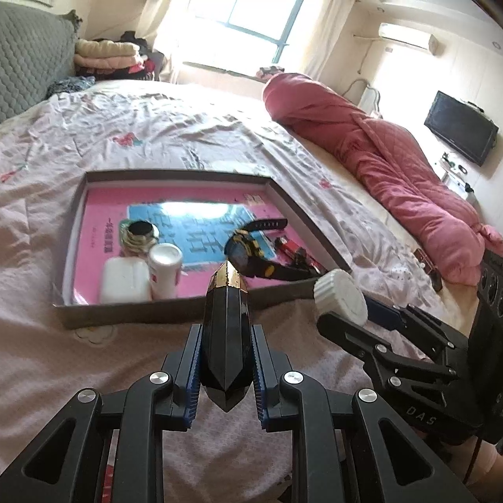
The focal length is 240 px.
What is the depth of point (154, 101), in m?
0.705
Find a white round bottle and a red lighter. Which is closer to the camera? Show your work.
White round bottle: pixel (164, 270), depth ≈ 17.7 cm
Red lighter: pixel (292, 251), depth ≈ 28.8 cm
Compare the depths: 17.7 < 28.8
Closer to the camera: white round bottle
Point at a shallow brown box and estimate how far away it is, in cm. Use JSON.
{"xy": [170, 308], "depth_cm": 17.9}
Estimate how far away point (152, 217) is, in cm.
28.2
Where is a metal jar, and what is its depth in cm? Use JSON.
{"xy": [140, 235], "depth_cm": 20.7}
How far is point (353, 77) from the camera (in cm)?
223.7
